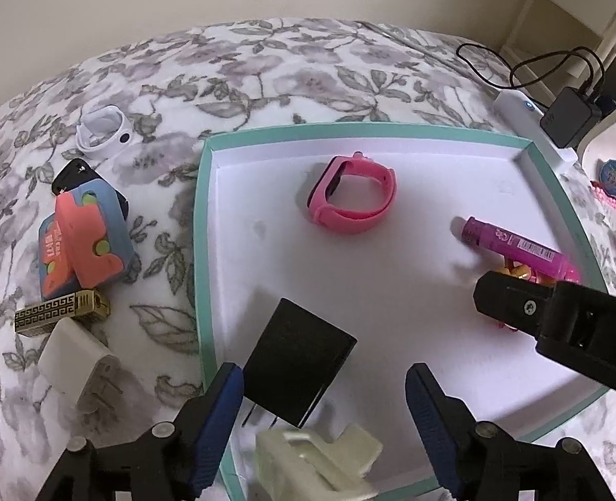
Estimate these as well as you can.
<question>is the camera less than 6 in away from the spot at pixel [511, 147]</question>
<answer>no</answer>
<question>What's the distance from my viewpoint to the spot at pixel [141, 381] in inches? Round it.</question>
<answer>6 in</answer>
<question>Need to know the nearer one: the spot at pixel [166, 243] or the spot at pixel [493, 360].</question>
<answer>the spot at pixel [493, 360]</answer>
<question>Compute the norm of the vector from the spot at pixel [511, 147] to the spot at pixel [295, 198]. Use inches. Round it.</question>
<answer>8 in</answer>
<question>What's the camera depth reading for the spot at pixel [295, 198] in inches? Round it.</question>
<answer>8 in</answer>
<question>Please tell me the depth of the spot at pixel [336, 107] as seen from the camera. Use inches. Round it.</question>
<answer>10 in</answer>
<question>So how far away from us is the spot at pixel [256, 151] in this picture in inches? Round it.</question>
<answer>9 in</answer>
